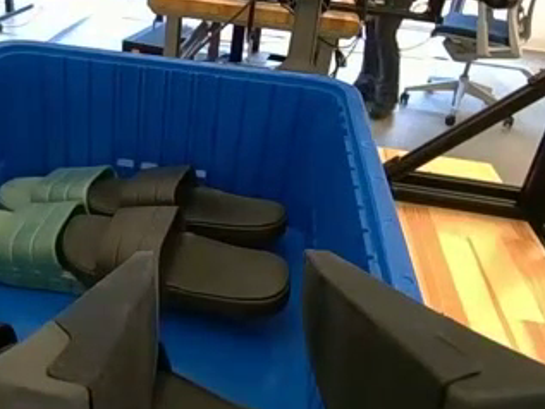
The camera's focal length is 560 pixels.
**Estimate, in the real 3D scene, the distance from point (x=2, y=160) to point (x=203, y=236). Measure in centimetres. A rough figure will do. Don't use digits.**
twenty-eight centimetres

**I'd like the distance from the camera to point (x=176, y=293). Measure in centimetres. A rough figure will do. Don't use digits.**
fifty-one centimetres

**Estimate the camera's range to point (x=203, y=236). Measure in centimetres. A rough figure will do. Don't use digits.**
sixty-one centimetres

